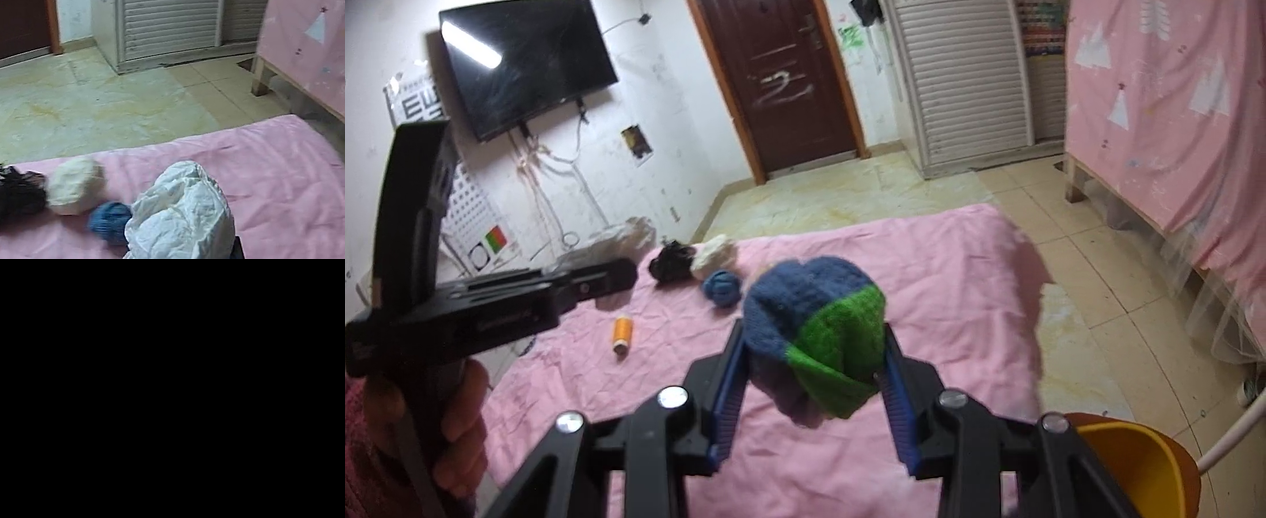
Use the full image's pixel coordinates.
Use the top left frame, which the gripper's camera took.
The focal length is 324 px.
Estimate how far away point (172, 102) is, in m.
1.793
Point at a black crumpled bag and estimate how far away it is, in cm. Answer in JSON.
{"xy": [11, 199], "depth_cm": 24.7}
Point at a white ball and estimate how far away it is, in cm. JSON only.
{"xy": [77, 186], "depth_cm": 25.9}
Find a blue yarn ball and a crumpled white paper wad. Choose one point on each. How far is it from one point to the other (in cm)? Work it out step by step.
Blue yarn ball: pixel (109, 220), depth ≈ 24.6 cm
Crumpled white paper wad: pixel (188, 238), depth ≈ 9.7 cm
Gap in the image plane ≈ 6.8 cm
Depth gap = 24.6 - 9.7 = 14.9 cm
Distance = √(gap in the image plane² + depth gap²) = √(6.8² + 14.9²) = 16.4 cm
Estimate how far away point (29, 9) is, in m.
1.917
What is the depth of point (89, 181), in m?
0.263
